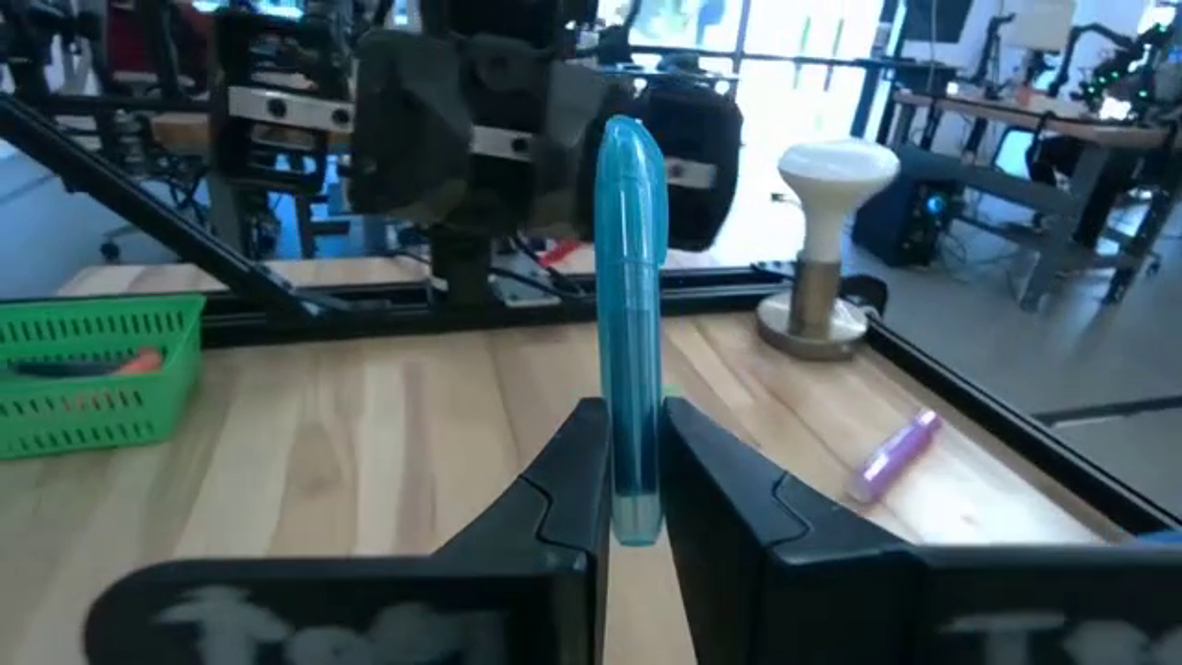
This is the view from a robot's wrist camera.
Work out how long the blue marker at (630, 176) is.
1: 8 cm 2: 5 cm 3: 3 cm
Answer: 1: 8 cm
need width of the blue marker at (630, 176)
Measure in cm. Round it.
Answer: 1 cm
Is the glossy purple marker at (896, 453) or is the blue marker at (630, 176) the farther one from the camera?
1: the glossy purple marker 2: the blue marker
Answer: 1: the glossy purple marker
